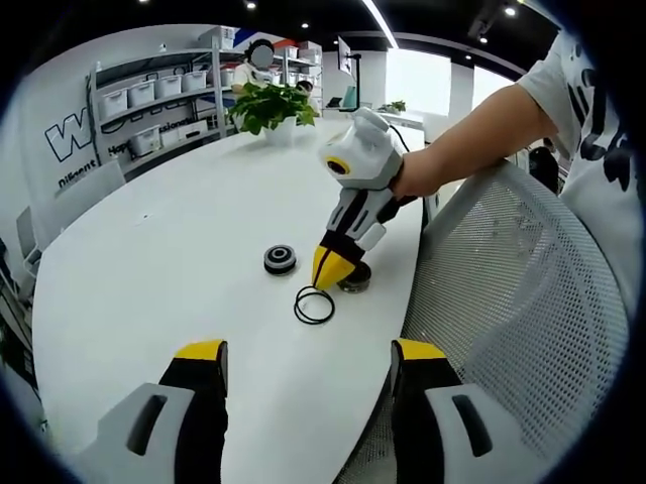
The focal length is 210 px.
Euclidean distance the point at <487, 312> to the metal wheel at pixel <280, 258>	24.6 cm
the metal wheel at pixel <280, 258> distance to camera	26.8 cm
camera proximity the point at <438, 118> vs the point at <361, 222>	the point at <361, 222>
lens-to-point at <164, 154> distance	183.5 cm
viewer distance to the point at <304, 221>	37.0 cm
